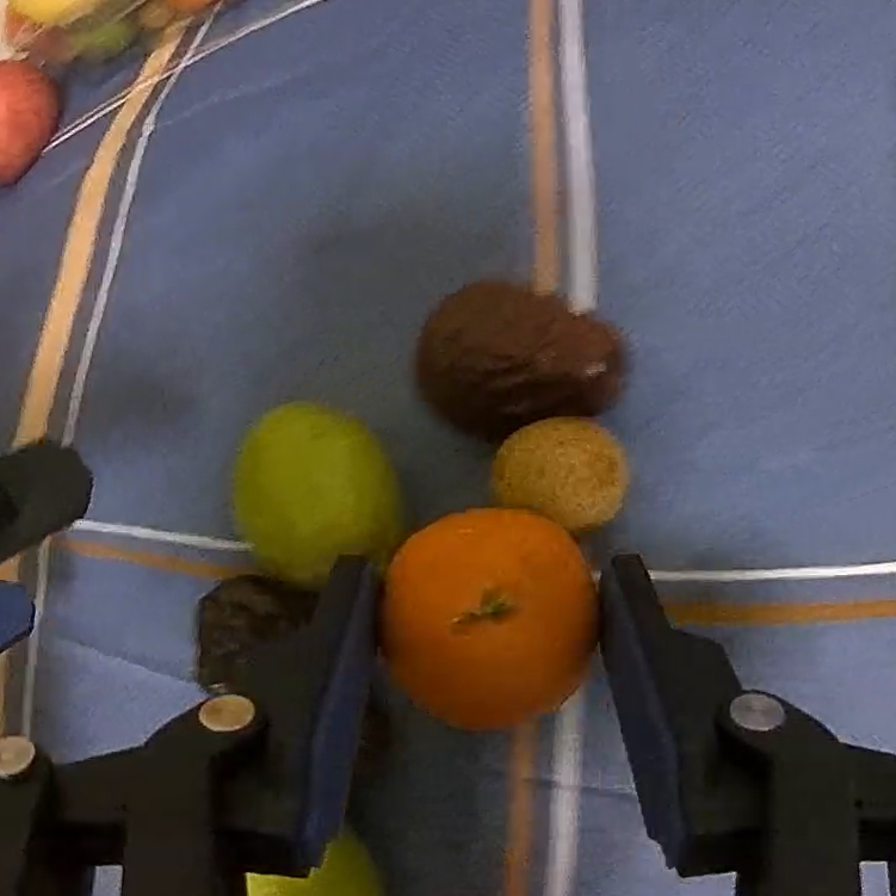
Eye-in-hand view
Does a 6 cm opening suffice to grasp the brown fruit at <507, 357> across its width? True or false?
True.
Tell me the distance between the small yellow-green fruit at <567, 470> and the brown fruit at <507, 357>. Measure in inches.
Approx. 1.0 in.
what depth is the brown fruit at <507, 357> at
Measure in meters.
Approx. 0.146 m.
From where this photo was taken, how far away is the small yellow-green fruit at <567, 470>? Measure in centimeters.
Approx. 13.8 cm.
